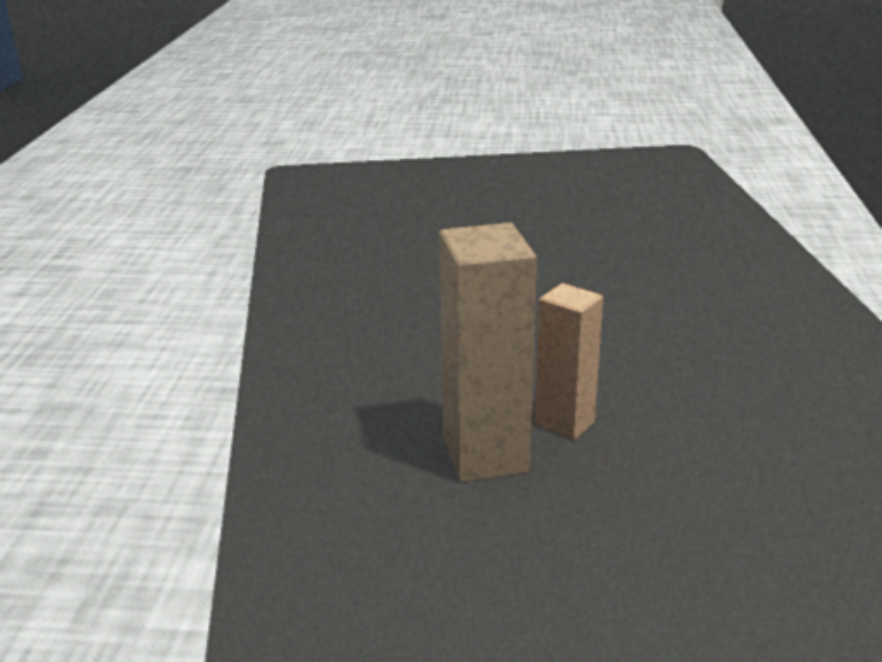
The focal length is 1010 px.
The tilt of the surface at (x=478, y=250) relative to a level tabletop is 1 deg.
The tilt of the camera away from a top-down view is 61 deg.
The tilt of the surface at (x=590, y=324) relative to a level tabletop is 90 deg.
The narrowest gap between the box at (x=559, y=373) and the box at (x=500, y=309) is 0.01 m.
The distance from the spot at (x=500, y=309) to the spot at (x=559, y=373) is 0.05 m.
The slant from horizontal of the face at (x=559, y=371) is 90 deg.
